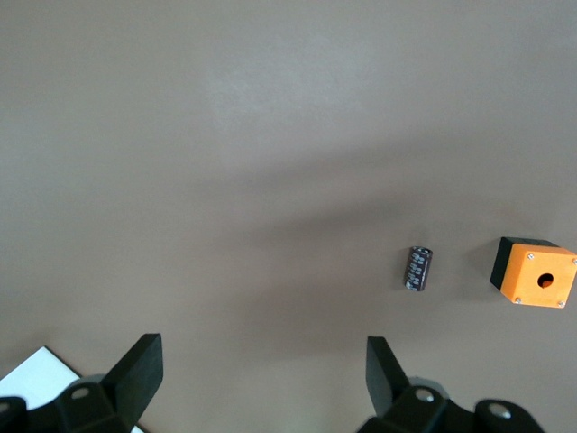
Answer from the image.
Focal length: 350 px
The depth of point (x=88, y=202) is 53.5cm.
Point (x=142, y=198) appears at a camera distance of 52.8cm.
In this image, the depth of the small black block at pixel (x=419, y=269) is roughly 50.9cm.
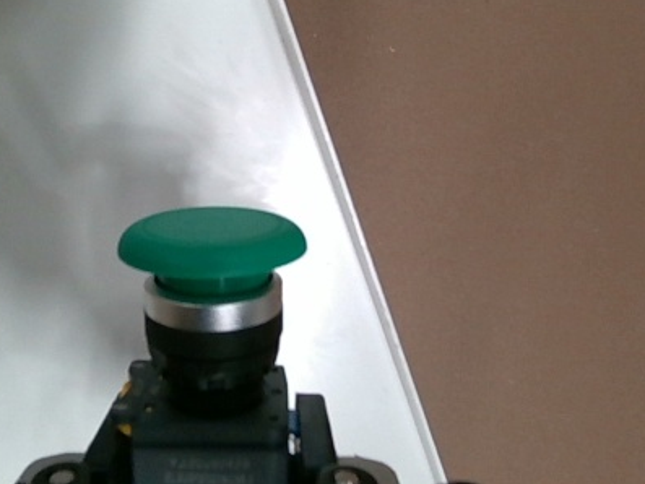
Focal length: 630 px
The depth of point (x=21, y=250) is 23.5cm.
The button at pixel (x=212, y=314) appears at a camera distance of 12.6cm.
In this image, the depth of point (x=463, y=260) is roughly 31.2cm.
